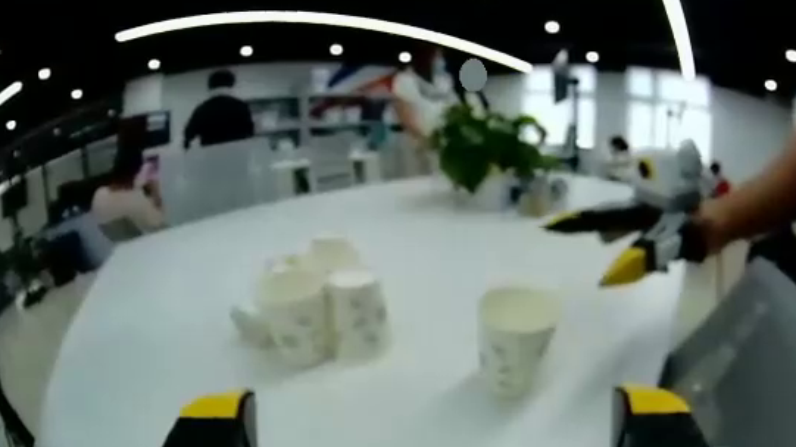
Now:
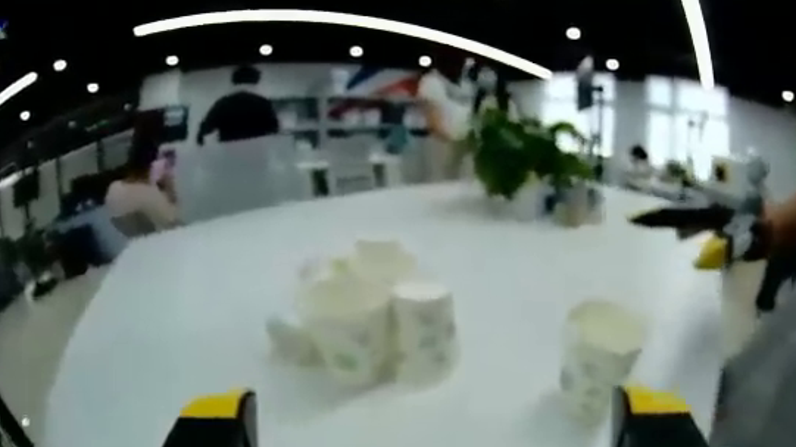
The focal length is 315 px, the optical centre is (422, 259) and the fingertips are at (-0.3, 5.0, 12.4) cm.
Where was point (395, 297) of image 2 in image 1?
[329, 285]
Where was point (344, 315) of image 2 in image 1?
[288, 301]
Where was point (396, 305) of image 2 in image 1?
[331, 291]
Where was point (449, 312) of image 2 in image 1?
[378, 297]
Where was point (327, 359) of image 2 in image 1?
[277, 341]
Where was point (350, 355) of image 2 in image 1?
[294, 336]
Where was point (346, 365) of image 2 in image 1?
[291, 345]
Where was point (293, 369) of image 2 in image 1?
[254, 352]
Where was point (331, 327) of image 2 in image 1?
[279, 312]
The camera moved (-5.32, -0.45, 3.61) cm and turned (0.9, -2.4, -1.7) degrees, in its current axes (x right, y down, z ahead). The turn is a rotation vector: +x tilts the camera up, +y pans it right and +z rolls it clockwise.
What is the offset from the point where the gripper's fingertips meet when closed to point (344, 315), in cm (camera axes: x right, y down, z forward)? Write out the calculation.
In image 1: (288, 301)
Lens distortion: too large to triangulate
Estimated depth: about 22.8 cm
Right of the camera: about -5.8 cm
Down from the camera: about 4.1 cm
From the fingertips = (right, down, depth) - fingertips = (-5.8, 4.1, 22.8) - (-0.3, 5.0, 12.4) = (-5.5, -0.9, 10.4) cm
Between the fingers? no
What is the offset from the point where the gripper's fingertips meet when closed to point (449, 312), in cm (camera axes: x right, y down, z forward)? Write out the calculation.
In image 1: (378, 297)
Lens distortion: small
Without the rotation = (378, 297) rotated by (-0.9, 2.4, 1.7) degrees = (390, 301)
Disparity in x = 390 - 449 = -59 px
Pixels from centre = 390 - 422 = -32 px
Depth = (focal length * move right - pixels from centre * move ahead) / disparity = (315 * (-5.32) - (-32) * 3.61) / (-59) = (-1675.8 - (-115.52)) / (-59) = -1560.28 / (-59) = 26.4 cm
Right of the camera = (x - centre x) * depth / focal length = (449 - 422) * 26.4 / 315 = 2.3 cm
Down from the camera = (y - centre y) * depth / focal length = (312 - 259) * 26.4 / 315 = 4.4 cm
From the fingertips = (right, down, depth) - fingertips = (2.3, 4.4, 26.4) - (-0.3, 5.0, 12.4) = (2.6, -0.6, 14.0) cm
Between the fingers? no
